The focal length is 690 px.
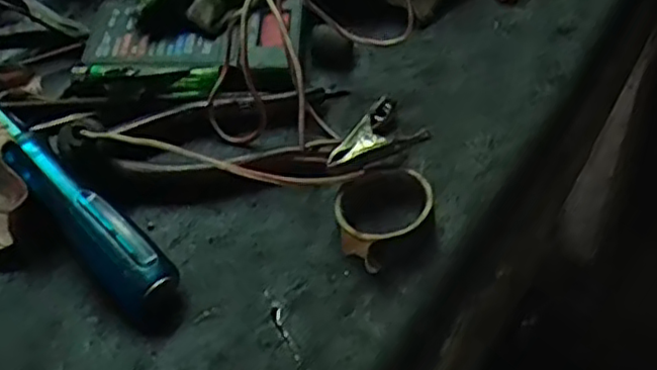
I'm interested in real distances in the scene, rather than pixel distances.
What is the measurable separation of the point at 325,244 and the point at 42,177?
0.431ft

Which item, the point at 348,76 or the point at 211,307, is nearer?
the point at 211,307

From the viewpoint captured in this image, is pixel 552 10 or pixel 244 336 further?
pixel 552 10

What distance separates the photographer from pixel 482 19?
1.323 feet

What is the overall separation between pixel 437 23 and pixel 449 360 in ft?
0.656

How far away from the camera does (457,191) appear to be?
0.319m

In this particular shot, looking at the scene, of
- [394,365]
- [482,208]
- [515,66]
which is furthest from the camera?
[515,66]

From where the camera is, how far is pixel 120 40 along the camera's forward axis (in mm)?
380

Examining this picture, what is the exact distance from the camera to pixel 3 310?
30.7 cm

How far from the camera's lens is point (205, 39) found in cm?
37.6

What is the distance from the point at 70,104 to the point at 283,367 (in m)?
0.183

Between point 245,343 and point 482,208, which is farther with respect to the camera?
point 482,208

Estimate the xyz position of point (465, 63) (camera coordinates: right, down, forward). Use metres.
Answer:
(0.075, -0.067, 0.378)

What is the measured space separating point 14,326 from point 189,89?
0.144 m

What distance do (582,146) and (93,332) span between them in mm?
289

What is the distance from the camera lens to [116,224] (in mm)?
293

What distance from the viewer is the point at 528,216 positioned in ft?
1.153

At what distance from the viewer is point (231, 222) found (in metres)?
0.325

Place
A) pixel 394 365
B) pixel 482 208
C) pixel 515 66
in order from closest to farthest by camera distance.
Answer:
pixel 394 365
pixel 482 208
pixel 515 66

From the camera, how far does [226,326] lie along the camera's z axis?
0.951ft

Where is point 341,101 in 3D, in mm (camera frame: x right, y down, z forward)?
(7, -45, 372)

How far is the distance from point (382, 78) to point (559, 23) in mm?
106

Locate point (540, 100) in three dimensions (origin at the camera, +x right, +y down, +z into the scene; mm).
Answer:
(107, -43, 348)
